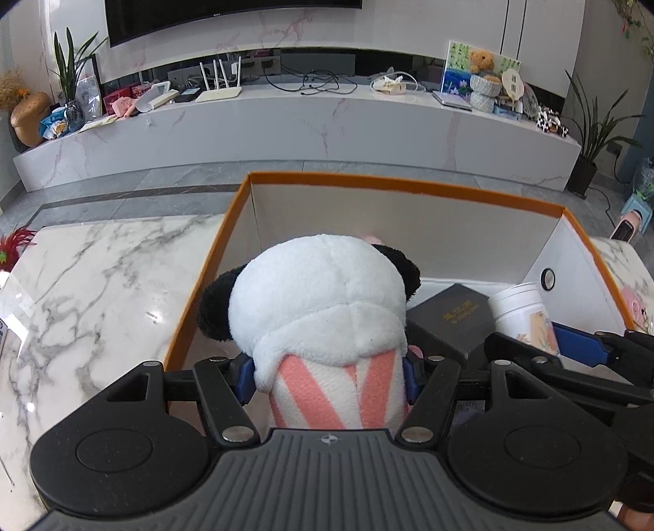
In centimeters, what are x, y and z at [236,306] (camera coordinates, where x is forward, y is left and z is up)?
(10.8, 3.4, -1.1)

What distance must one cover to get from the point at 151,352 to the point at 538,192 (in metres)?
1.555

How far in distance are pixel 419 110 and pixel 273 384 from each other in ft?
3.931

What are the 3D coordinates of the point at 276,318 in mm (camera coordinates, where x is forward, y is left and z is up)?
(100, 18, -14)

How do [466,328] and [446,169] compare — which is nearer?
[466,328]

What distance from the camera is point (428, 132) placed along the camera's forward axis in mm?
1090

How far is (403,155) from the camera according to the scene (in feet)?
3.855

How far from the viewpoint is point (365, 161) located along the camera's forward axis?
4.001ft

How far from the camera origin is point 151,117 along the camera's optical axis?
1000 mm

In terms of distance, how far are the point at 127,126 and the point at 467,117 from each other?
144.7 centimetres

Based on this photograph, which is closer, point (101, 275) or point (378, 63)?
point (101, 275)

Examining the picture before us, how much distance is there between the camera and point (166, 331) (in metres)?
0.245

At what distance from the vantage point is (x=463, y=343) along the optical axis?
0.181 meters

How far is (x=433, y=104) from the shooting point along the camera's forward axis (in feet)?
3.359

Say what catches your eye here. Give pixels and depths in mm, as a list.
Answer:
- orange-edged box [408, 188]: 211 mm
- marble table [94, 277]: 282 mm
- panda plush toy [323, 302]: 100 mm

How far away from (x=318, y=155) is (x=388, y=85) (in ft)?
1.376

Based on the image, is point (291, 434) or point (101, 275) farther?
point (101, 275)

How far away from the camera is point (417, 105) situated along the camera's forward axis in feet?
3.303
